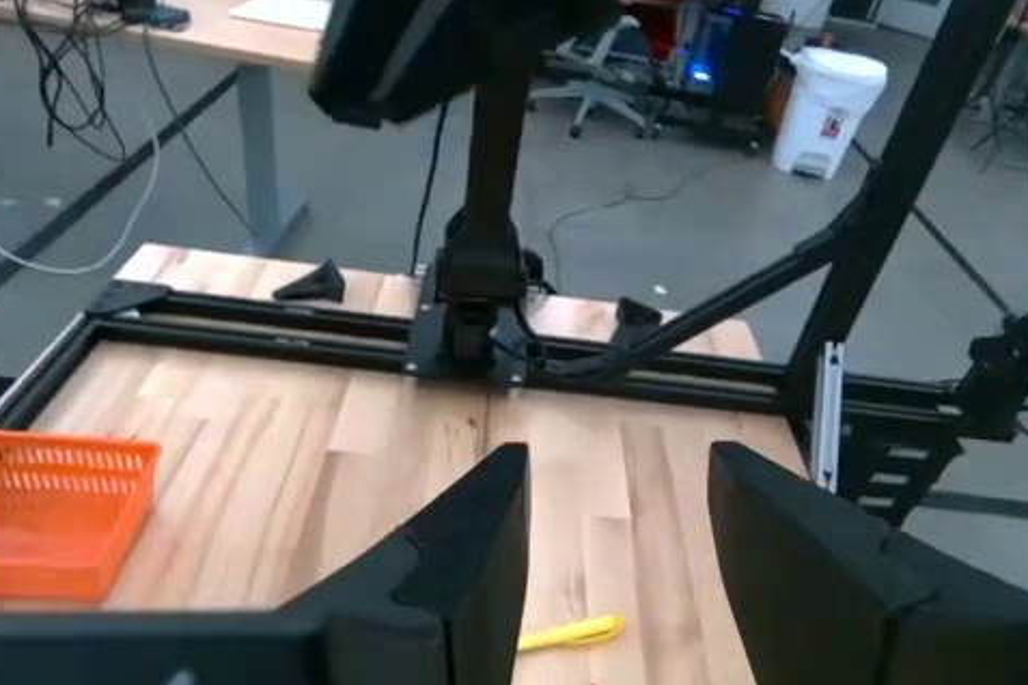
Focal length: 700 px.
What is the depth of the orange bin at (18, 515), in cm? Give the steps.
Physical size ≈ 12.5 cm
Edge pixels: (18, 599), (23, 431)
Size in the image = √((23 − 18)² + (599 − 431)²) = 168 px
Depth = focal length × physical size ÷ size in the image = 700 × 12.5 ÷ 168 = 52.1 cm
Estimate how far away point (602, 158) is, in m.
3.77
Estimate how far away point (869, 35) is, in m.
4.81
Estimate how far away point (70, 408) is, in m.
0.62
